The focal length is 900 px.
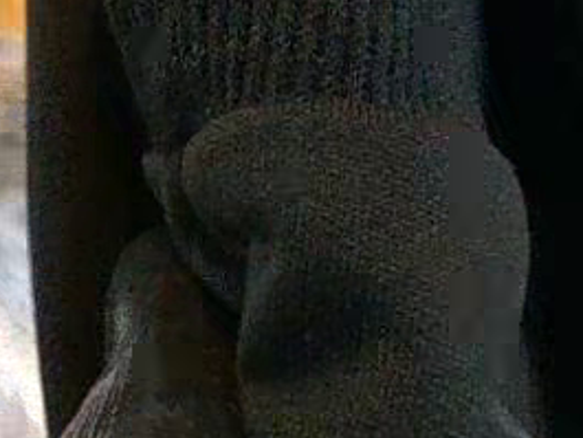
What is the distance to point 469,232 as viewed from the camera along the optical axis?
0.065 metres

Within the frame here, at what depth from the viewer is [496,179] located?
70mm

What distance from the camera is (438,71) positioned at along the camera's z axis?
0.070 metres

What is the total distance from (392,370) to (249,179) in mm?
17

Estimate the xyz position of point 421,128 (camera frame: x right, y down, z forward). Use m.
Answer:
(0.009, -0.007, 0.066)

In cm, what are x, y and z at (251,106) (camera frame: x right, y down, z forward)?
(-0.3, -0.9, 6.9)

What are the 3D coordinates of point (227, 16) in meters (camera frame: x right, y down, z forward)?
(-0.005, -0.016, 0.071)

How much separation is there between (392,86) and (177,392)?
0.090 feet

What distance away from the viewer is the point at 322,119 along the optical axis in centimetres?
6.6

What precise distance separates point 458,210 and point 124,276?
0.034m

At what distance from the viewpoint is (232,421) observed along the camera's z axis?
6.3 centimetres

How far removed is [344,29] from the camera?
0.069 meters

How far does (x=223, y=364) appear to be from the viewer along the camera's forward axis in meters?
0.068

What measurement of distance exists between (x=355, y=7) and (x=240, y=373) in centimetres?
2.9

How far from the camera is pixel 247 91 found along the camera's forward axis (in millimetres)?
69

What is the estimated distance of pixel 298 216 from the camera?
6.3 centimetres
